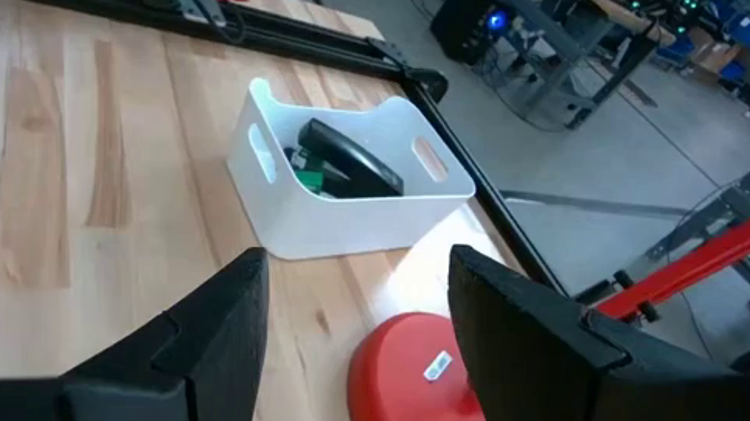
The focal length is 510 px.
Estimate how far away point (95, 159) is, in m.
0.39
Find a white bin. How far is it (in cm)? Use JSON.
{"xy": [309, 227], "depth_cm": 37.9}
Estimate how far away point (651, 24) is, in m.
3.05
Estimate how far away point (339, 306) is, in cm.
40.0
